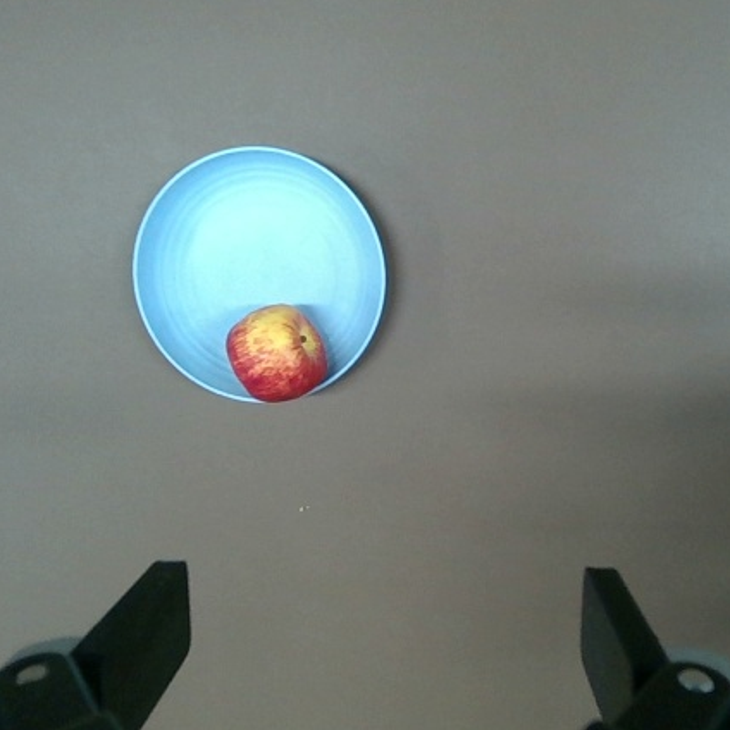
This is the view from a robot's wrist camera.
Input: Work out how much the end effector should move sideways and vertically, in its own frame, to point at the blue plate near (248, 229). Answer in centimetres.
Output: 13.4 cm left; 12.8 cm up
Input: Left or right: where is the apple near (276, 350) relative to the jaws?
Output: left
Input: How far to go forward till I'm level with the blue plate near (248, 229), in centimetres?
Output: ~38.1 cm
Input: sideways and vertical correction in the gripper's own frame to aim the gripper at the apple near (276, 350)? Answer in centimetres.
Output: 10.1 cm left; 3.7 cm up
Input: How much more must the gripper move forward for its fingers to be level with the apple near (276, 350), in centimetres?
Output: ~32.3 cm
